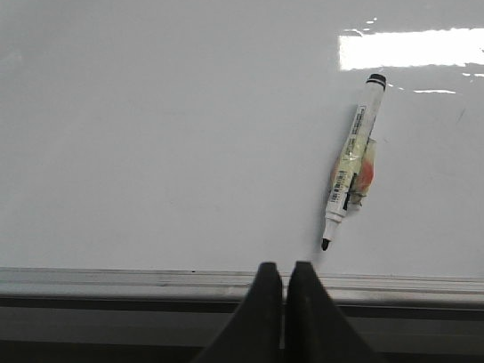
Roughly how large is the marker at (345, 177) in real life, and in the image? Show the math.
Physical size ≈ 13.6 cm
Edge pixels: (322, 249), (379, 74)
Size in the image = √((379 - 322)² + (249 - 74)²) = 184 px
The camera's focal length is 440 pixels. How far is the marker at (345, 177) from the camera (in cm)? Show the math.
Distance from the camera = focal length × physical size / size in the image = 440 × 13.6 / 184 = 32.5 cm
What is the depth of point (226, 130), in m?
0.346
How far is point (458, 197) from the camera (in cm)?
32.9
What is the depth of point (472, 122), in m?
0.347
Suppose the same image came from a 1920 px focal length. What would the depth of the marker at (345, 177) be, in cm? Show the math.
Distance from the camera = focal length × physical size / size in the image = 1920 × 13.6 / 184 = 141.9 cm
